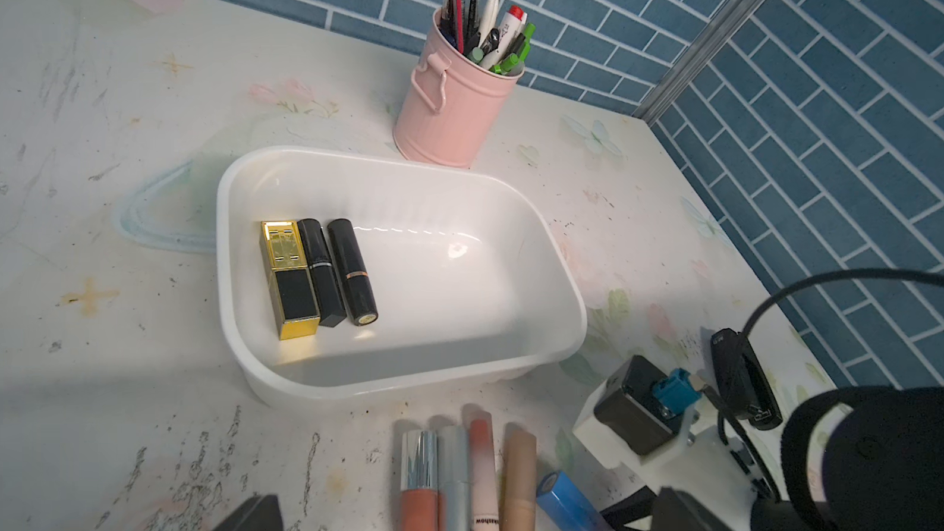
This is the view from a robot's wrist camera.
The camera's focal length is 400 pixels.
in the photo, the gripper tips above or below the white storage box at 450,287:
below
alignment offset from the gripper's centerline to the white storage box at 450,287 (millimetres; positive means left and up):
(13, -80)
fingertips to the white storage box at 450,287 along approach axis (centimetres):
24
